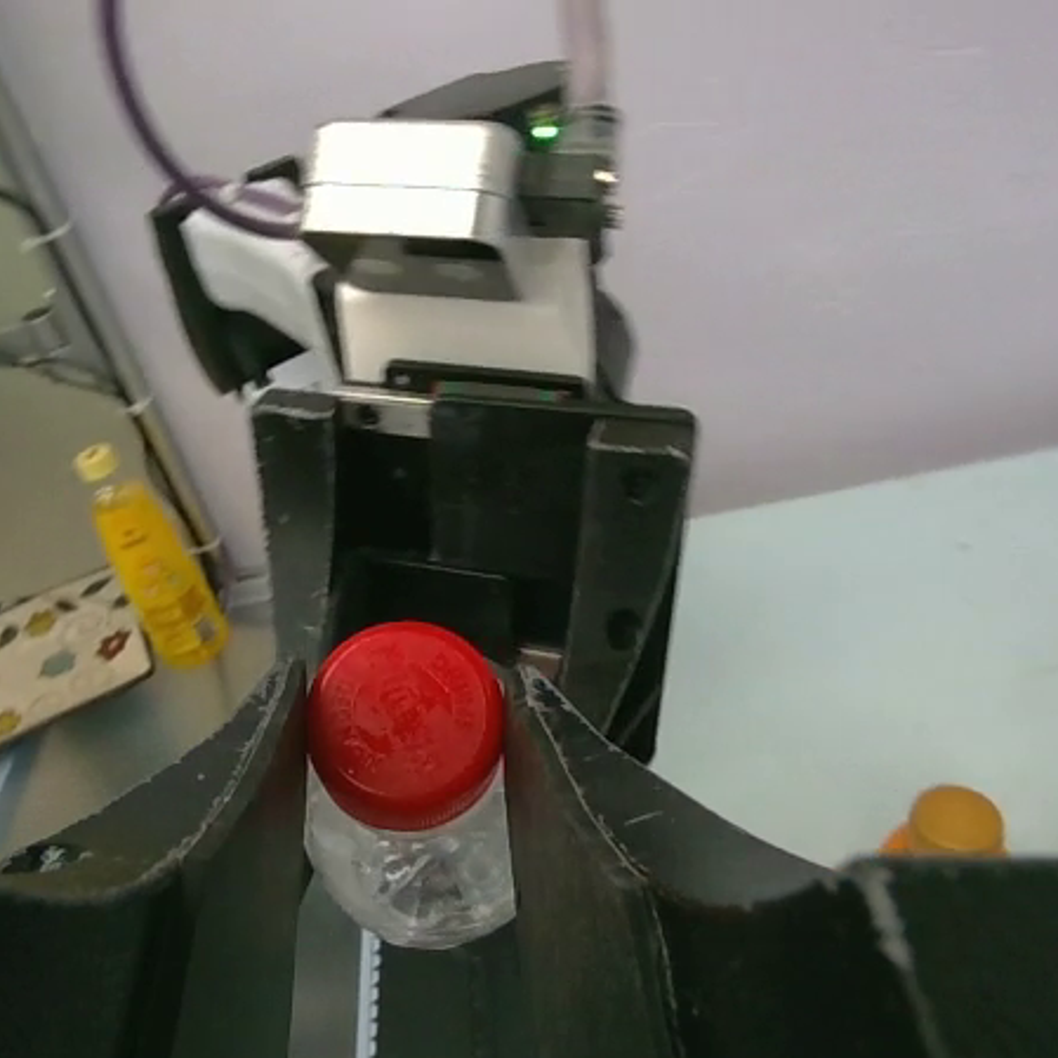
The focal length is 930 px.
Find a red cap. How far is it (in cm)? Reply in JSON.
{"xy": [404, 705], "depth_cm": 13.8}
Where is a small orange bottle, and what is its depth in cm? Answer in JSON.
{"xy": [955, 823], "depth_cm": 43.4}
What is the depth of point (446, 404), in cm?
21.4
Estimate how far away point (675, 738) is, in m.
0.658
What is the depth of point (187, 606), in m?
0.823
